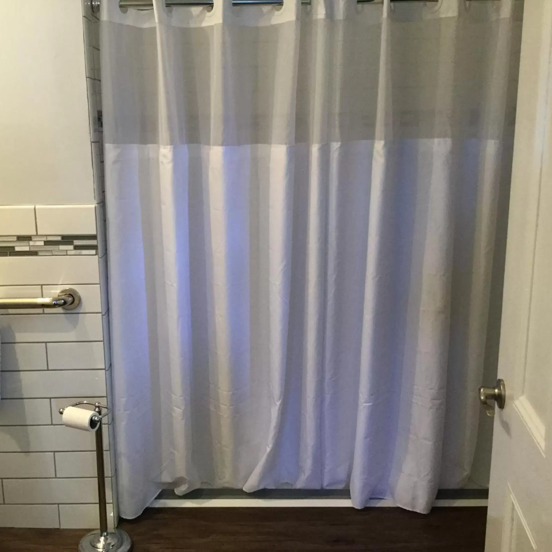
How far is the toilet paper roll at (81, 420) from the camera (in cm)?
183.0
